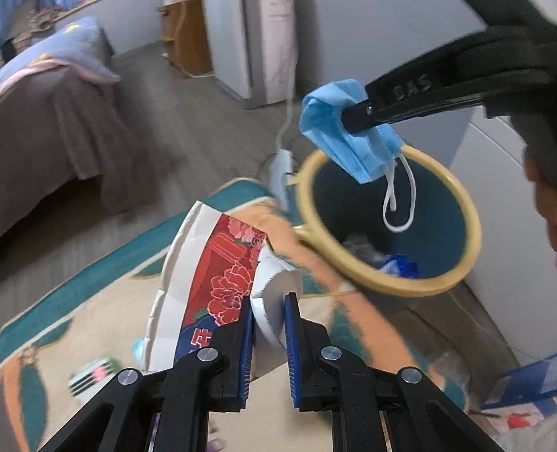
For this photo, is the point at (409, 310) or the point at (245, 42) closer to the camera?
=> point at (409, 310)
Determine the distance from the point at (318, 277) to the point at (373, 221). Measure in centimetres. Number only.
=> 27.8
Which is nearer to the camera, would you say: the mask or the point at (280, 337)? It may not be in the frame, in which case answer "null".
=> point at (280, 337)
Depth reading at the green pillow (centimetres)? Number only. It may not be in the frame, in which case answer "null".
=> null
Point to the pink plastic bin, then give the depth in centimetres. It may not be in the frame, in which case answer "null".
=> null
